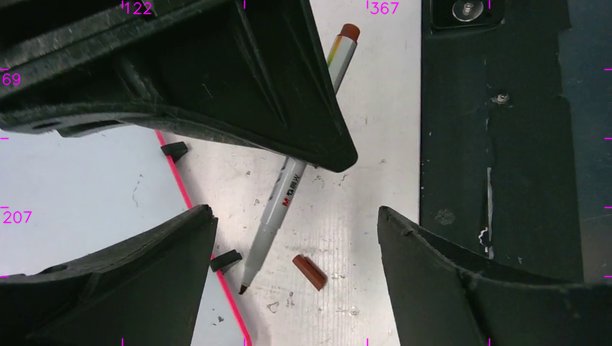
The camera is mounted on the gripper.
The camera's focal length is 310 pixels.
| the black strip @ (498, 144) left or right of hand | right |
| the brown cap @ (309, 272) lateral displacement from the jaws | 10 mm right |
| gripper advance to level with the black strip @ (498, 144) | 137 mm |
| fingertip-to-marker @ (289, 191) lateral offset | 2 mm left |
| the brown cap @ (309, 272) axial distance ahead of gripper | 48 mm |
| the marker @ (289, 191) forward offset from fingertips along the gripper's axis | 6 mm |
